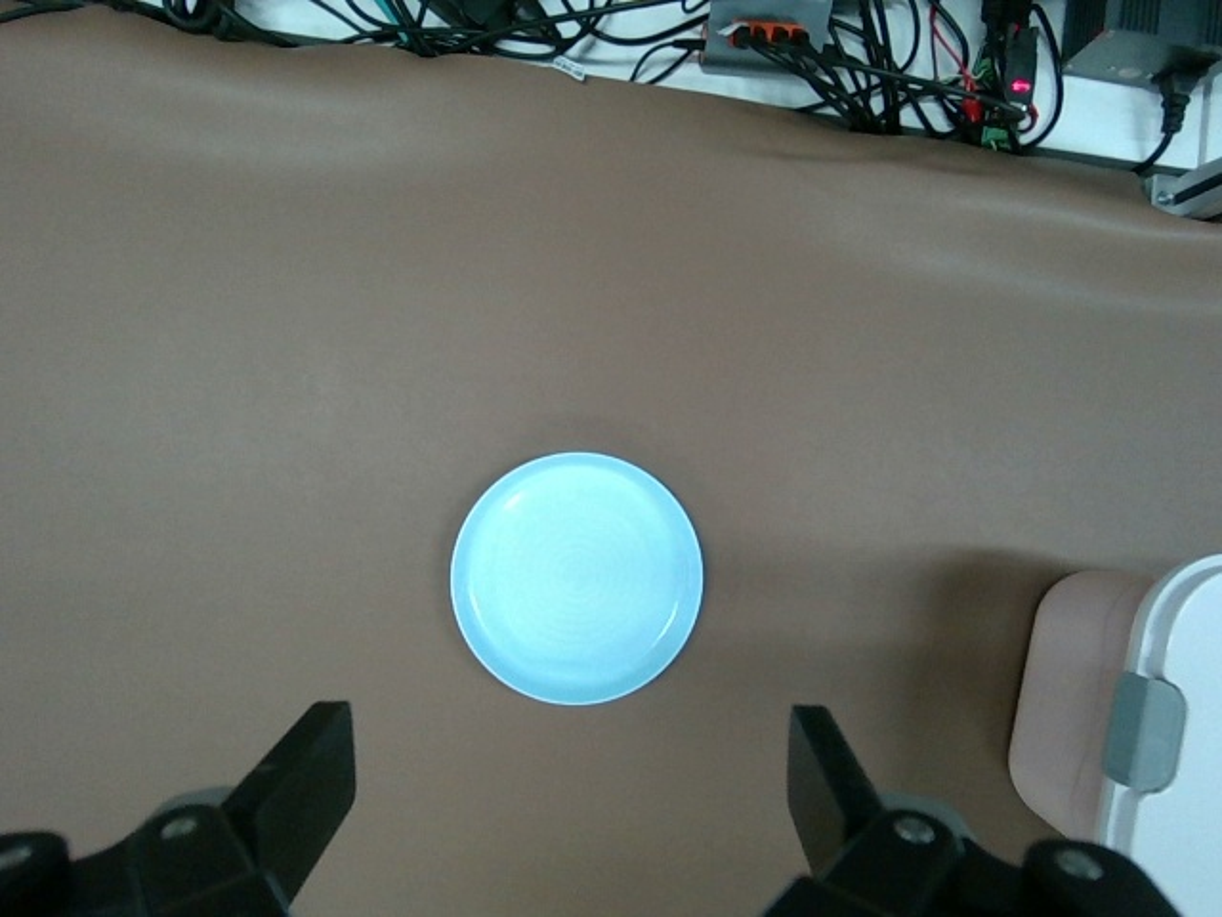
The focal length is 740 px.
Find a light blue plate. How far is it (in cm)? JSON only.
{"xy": [577, 579], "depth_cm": 56.1}
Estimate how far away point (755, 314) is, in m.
0.587
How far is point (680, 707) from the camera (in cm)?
56.8
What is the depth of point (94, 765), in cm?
53.0
